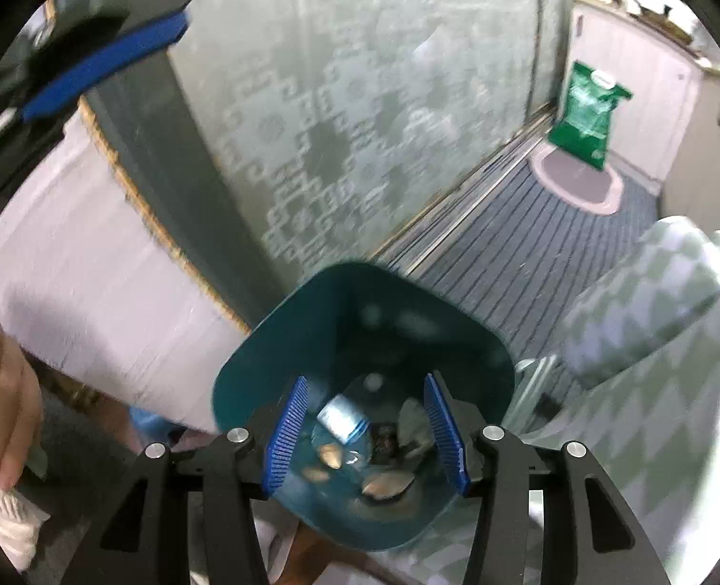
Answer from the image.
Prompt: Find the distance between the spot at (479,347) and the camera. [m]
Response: 0.255 meters

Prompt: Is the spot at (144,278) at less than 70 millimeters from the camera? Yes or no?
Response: no

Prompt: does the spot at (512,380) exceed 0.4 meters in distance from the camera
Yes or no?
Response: no

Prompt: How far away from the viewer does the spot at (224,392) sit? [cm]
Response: 23.9 centimeters

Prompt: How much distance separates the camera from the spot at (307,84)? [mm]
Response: 219 millimeters

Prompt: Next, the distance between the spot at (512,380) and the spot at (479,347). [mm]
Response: 51 millimeters

